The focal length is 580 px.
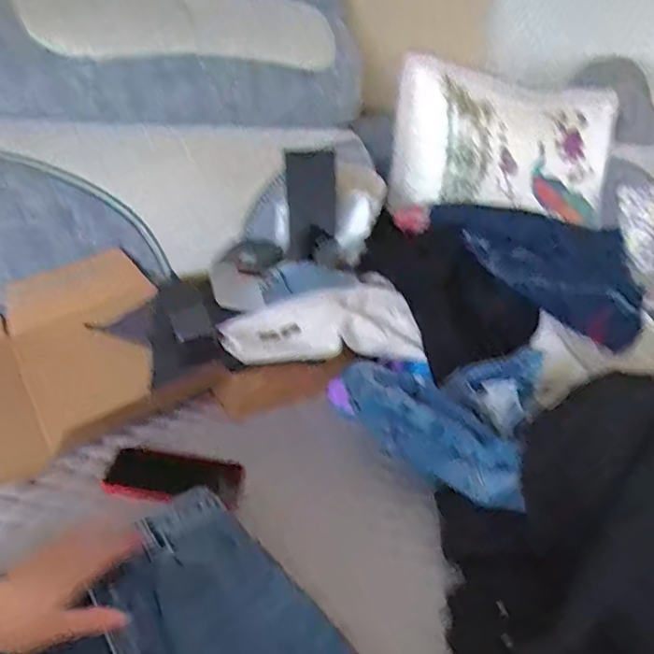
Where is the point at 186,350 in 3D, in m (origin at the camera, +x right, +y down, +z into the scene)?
(-0.250, 0.042, 1.024)

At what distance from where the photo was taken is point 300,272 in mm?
991

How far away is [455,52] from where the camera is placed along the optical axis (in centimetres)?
159.4

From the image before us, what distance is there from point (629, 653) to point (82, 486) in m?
0.588

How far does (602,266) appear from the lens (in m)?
1.014

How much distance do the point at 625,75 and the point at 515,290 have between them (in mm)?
1524

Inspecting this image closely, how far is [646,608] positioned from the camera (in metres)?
0.443

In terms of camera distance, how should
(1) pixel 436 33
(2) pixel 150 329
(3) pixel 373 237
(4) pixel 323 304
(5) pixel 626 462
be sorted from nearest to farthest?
1. (5) pixel 626 462
2. (4) pixel 323 304
3. (2) pixel 150 329
4. (3) pixel 373 237
5. (1) pixel 436 33

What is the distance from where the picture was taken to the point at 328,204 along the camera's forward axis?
1130 mm

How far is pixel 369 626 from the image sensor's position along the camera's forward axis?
0.584 meters

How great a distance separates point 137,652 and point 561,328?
76.2 cm

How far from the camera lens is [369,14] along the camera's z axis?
1359 mm

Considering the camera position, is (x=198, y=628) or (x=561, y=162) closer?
(x=198, y=628)

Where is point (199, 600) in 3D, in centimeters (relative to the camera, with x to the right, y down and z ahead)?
(-12.3, 26.5, 55.8)

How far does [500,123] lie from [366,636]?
1.354 m

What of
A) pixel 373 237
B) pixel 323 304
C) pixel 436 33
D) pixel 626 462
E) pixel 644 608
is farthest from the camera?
pixel 436 33

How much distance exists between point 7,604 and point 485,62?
1.696 metres

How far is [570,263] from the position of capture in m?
1.001

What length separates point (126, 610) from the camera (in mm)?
515

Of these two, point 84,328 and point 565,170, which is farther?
point 565,170

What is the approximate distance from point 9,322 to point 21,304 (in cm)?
3.8

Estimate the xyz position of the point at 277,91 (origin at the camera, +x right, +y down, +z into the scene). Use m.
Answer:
(-0.108, -0.507, 1.239)

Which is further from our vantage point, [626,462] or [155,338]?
[155,338]
